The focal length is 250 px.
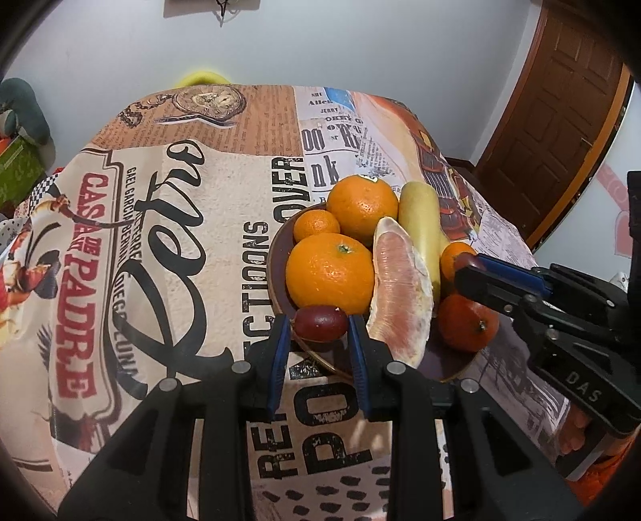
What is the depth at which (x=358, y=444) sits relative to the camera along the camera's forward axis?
121mm

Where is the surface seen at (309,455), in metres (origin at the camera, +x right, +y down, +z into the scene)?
(-0.007, 0.118, 0.113)

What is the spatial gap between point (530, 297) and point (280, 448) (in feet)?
0.52

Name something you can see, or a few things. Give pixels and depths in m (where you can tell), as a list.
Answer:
- printed newspaper-pattern cloth [180,241]: 0.188 m
- wooden door [561,112]
- pomelo segment [403,289]: 0.140 m
- red grape [319,324]: 0.115 m
- pale yellow-green fruit [421,225]: 0.179 m
- dark plate [277,261]: 0.177 m

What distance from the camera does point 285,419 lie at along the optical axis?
12.6 cm

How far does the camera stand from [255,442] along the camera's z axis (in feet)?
0.37

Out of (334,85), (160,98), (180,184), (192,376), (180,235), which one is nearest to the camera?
(192,376)

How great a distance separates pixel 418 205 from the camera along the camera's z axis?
18.5 cm

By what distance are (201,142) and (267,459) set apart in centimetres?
32.8

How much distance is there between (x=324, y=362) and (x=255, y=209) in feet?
0.54

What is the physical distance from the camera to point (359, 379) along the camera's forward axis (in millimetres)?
81

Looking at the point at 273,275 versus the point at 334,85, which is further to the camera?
the point at 334,85

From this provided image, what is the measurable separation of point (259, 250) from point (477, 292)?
0.17m

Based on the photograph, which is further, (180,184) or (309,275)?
(180,184)

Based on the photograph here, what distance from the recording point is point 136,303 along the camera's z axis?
0.14 meters

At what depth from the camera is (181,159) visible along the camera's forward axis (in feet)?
0.76

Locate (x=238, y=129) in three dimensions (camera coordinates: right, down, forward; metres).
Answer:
(-0.118, -0.184, 0.304)

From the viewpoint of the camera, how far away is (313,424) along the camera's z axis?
0.415 feet
